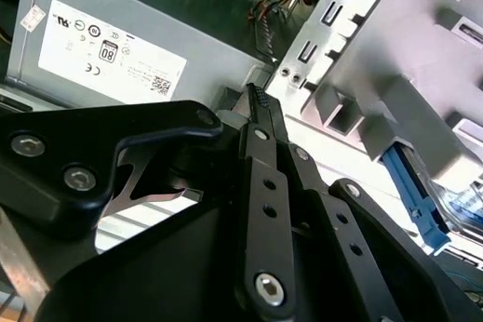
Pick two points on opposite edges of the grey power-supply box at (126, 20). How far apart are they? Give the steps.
Real span ≈ 14.2 cm
Edge pixels: (17, 19), (249, 23)
Span in pixels = √((249 − 17)² + (23 − 19)²) = 232 px
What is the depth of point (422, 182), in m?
0.32
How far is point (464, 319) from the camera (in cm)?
7.7
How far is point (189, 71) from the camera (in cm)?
21.1
